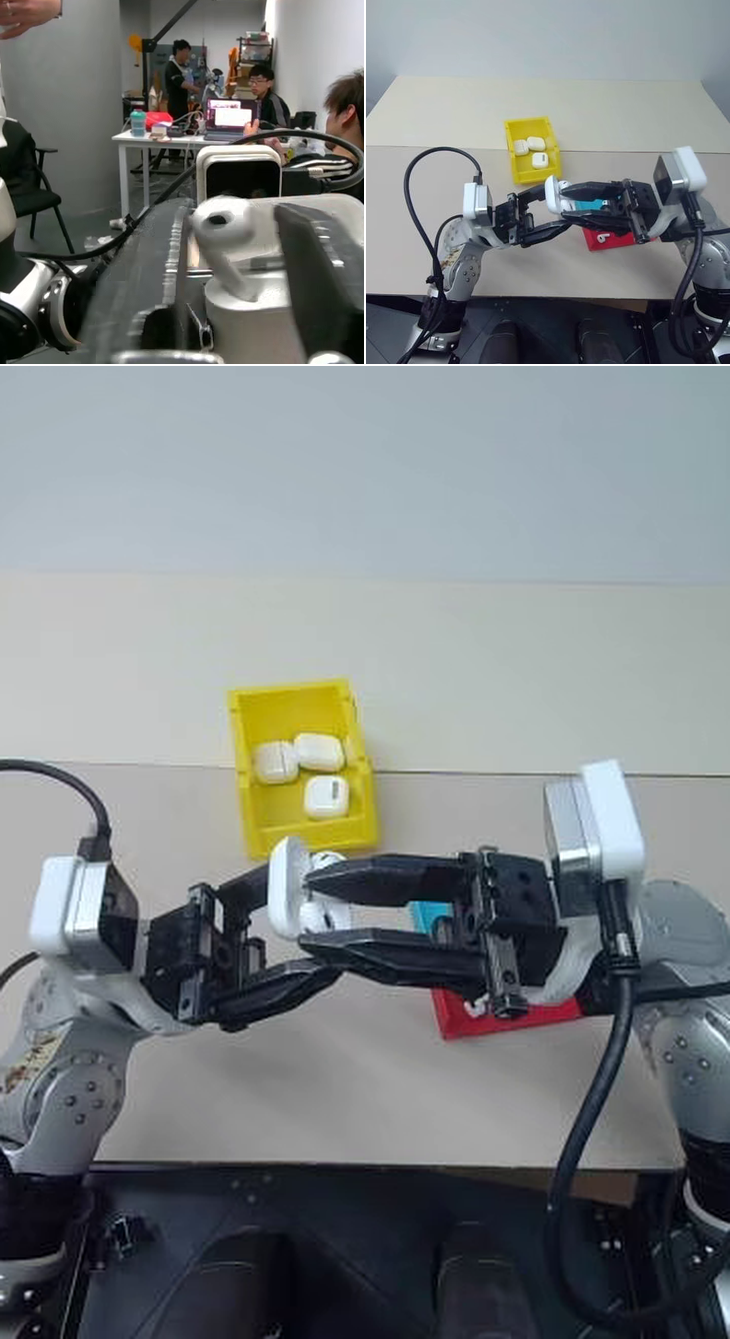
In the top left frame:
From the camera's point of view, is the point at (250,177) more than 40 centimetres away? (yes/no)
No
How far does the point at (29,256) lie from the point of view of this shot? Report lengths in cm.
33.3
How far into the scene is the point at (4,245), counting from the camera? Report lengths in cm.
29.3
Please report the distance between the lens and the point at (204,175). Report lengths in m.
0.194
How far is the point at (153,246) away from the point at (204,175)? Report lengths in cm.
12.5
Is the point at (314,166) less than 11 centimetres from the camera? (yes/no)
No
